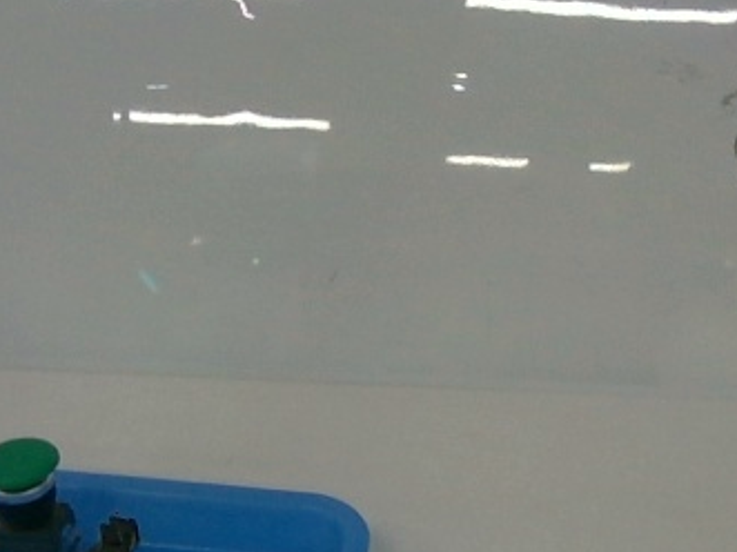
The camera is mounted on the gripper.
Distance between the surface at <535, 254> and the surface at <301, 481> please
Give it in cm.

24.0 cm

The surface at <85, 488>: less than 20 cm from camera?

No

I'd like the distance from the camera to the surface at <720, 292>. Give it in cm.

64.5 cm

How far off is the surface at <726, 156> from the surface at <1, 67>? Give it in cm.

51.0 cm

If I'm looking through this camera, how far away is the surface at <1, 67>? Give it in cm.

64.7 cm

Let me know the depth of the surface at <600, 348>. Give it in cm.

65.3 cm

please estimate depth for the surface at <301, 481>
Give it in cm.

53.6 cm

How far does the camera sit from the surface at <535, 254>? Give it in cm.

64.6 cm

